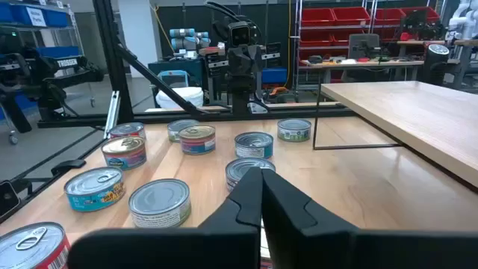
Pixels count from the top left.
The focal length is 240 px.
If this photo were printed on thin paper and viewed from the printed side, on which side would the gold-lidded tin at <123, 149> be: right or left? Left
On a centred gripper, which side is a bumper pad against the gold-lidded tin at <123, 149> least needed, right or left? Right
